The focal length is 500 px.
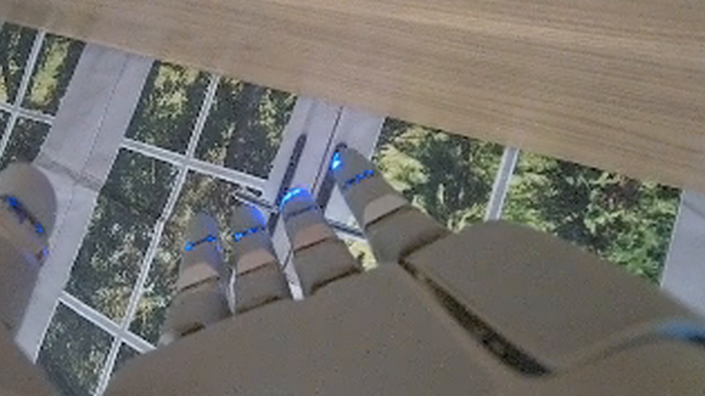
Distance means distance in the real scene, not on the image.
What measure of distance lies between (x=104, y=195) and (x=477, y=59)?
468mm

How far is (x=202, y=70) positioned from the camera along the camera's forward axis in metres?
0.59

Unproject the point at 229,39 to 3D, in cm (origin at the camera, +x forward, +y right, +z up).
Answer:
(46.5, -12.0, 14.0)

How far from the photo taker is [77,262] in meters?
0.57

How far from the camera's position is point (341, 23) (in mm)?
369

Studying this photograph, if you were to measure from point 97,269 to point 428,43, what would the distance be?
450 mm

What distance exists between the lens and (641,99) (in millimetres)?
333

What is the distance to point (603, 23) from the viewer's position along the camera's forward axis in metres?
0.28

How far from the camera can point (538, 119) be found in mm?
402

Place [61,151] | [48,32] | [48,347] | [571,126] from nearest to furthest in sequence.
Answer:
[571,126] < [48,347] < [61,151] < [48,32]

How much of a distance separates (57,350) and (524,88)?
55.6cm

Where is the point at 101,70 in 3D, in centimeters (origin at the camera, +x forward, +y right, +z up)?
(65.2, -35.6, 16.7)

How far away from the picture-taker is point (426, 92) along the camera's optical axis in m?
0.42

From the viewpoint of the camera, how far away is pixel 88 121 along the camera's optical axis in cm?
63.3

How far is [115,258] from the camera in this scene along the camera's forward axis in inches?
21.99

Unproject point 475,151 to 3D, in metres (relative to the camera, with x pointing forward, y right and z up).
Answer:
(0.477, 0.102, 0.038)

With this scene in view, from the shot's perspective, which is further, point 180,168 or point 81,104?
point 81,104

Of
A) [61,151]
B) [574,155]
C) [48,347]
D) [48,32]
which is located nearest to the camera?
[574,155]

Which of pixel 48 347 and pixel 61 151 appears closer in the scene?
pixel 48 347

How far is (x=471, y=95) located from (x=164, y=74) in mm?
397

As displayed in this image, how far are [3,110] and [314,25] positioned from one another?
0.62 m

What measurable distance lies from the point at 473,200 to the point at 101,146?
1.513ft
